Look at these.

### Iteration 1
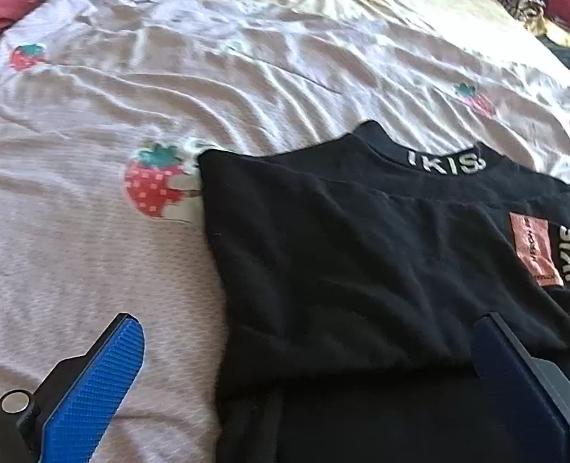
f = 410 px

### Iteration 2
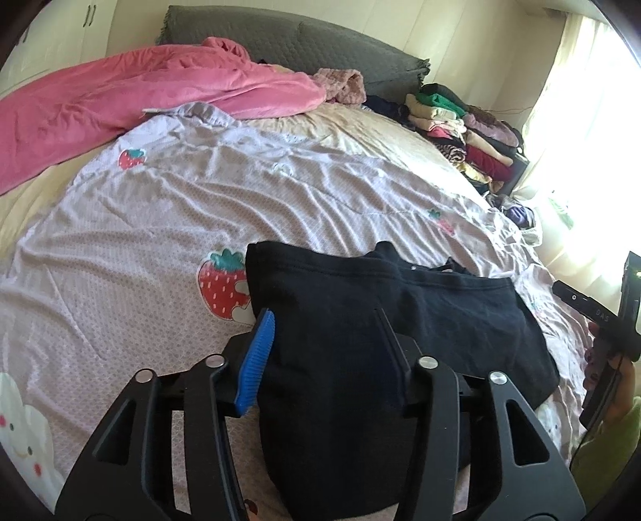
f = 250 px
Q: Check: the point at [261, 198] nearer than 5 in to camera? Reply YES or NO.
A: NO
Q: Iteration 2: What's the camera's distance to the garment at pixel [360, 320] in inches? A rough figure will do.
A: 8 in
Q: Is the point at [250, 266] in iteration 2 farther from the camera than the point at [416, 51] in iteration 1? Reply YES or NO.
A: NO
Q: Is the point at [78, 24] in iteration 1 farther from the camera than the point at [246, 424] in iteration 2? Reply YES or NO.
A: YES
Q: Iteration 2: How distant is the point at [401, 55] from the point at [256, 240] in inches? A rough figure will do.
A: 83 in
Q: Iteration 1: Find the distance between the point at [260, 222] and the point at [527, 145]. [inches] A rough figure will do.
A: 14 in
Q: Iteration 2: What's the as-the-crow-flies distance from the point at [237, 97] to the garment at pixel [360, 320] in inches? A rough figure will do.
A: 27 in
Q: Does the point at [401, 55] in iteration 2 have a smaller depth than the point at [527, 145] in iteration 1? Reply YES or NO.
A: NO
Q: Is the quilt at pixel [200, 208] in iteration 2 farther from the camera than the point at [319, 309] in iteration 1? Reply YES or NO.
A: YES
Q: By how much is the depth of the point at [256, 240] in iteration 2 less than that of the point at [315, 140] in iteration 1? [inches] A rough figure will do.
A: 4 in
